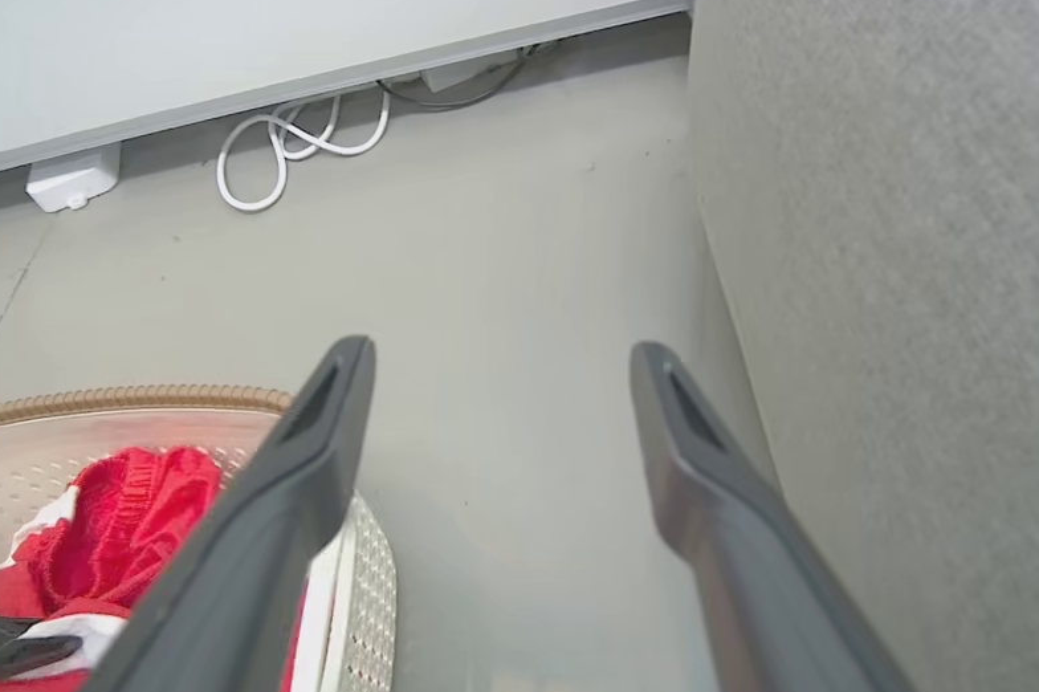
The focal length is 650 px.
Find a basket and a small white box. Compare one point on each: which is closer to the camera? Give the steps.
Basket: pixel (102, 399), depth ~ 34.4 cm
Small white box: pixel (70, 178), depth ~ 71.8 cm
Compare the depths: 34.4 < 71.8
Closer to the camera: basket
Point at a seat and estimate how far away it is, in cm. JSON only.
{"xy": [989, 252], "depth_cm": 13.5}
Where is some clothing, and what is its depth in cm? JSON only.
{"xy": [113, 516], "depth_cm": 34.5}
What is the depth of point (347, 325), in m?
0.55
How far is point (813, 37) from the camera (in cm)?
20.6
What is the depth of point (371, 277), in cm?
58.0
